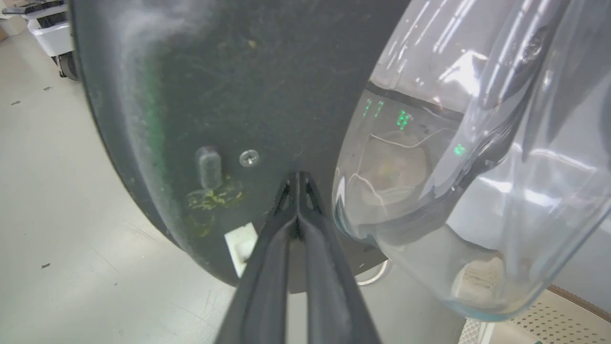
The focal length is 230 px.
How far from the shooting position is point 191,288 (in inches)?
22.61

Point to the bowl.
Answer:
[477,167]

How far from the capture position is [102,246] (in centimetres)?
58.7

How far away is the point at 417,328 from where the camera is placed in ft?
1.57

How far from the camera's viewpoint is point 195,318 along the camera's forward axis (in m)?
0.53

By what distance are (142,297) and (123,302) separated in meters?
0.04

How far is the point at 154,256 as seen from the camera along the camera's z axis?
24.40 inches

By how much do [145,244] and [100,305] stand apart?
0.16m

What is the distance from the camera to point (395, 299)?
52.0 cm

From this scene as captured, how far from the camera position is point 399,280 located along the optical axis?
21.69 inches

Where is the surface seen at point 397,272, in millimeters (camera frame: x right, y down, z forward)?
(231, 260, 566)

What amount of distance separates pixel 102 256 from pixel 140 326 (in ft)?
0.67

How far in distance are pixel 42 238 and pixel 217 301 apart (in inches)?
18.59

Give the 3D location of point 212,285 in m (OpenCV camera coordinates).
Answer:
(-0.223, 0.295, 0.574)

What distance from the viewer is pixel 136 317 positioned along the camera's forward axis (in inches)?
20.67
